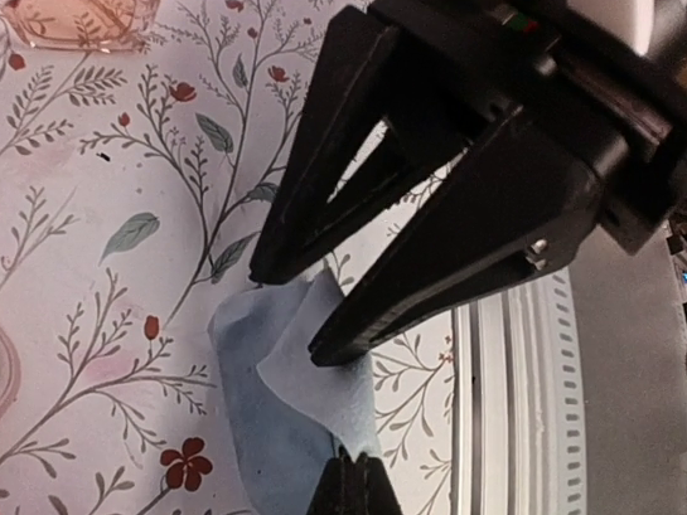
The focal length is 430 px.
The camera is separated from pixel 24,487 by 3.7 in.
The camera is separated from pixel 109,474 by 4.4 in.
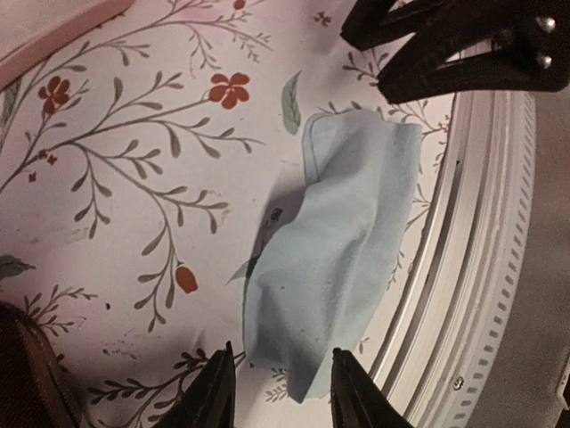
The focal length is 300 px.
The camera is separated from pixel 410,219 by 5.9 in.
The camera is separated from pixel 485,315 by 6.8 in.
